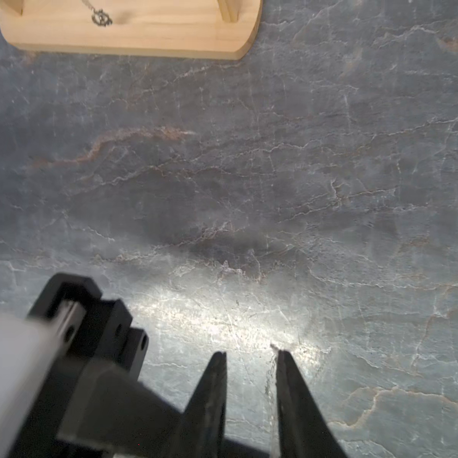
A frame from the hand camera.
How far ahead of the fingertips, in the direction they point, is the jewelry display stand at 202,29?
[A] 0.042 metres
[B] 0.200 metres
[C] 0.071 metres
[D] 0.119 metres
[B] 0.200 metres
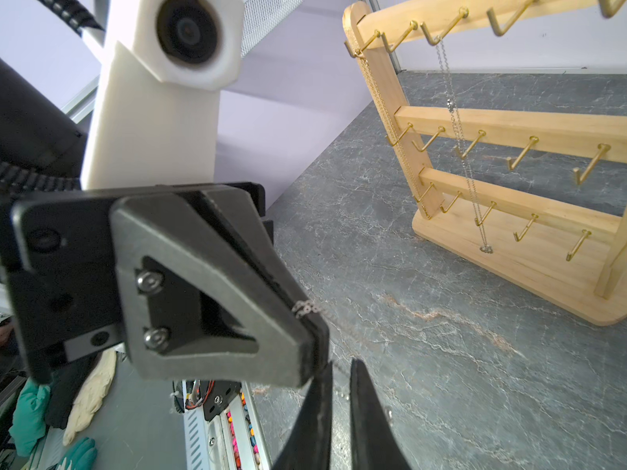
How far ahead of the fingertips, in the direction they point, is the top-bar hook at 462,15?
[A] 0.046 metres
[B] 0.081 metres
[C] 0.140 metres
[C] 0.140 metres
